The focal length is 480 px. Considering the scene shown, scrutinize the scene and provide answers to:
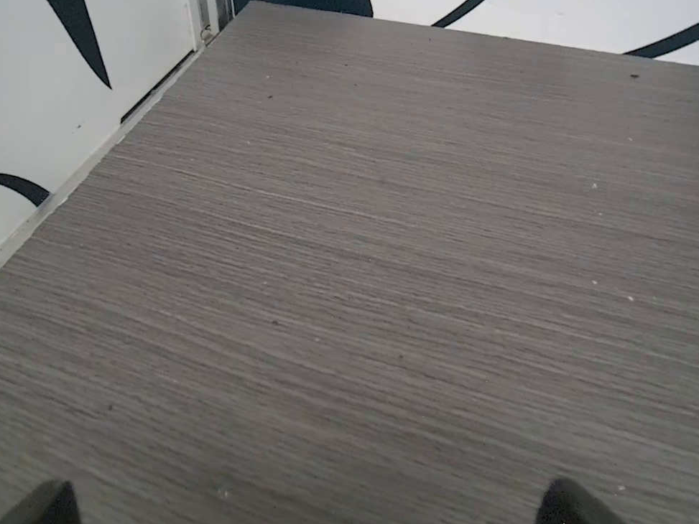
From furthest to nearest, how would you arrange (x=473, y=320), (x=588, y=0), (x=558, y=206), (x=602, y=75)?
(x=588, y=0) > (x=602, y=75) > (x=558, y=206) > (x=473, y=320)

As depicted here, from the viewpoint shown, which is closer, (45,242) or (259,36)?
(45,242)

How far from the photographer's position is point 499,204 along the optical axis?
26.9 centimetres

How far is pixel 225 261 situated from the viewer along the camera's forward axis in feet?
0.759

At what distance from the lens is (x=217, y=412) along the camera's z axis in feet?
0.602

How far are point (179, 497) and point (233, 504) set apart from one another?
19 millimetres

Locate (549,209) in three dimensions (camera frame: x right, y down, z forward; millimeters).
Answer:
(105, -27, 268)

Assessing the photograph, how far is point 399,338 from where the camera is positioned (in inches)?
8.28

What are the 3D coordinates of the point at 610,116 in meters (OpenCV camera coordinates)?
(0.167, -0.089, 0.329)

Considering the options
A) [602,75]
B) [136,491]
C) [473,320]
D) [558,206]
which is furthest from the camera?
[602,75]

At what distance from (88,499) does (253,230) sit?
13.2cm

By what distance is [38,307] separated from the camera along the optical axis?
207mm

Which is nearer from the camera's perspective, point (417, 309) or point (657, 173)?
point (417, 309)

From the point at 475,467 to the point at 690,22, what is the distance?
0.387 metres

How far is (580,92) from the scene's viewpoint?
34.7 cm

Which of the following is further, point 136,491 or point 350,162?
point 350,162

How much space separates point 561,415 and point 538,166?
14.8 centimetres

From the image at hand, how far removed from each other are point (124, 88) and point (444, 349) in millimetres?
328

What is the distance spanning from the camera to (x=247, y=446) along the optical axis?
17.7cm

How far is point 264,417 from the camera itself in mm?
184

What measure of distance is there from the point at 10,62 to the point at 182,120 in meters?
0.108

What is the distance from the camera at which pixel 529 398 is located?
0.197 m

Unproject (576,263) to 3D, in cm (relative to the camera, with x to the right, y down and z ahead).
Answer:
(10.7, 0.0, 24.4)
